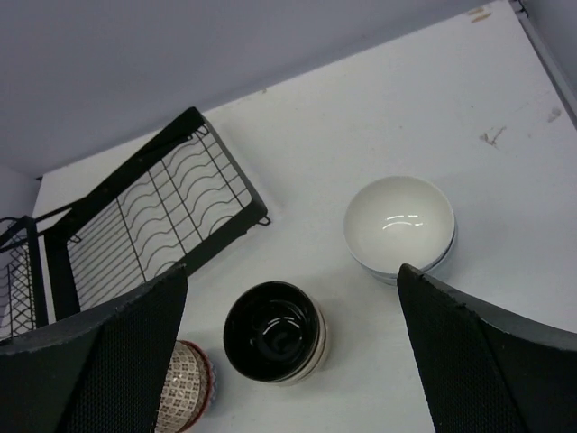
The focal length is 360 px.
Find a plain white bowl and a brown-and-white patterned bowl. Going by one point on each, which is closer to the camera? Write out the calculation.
Plain white bowl: pixel (399, 218), depth ≈ 40.4 cm
Brown-and-white patterned bowl: pixel (189, 388), depth ≈ 44.7 cm
Depths: 40.4 < 44.7
Closer: plain white bowl
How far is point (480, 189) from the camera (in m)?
0.470
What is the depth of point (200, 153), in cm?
69.6
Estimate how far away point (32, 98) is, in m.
0.725
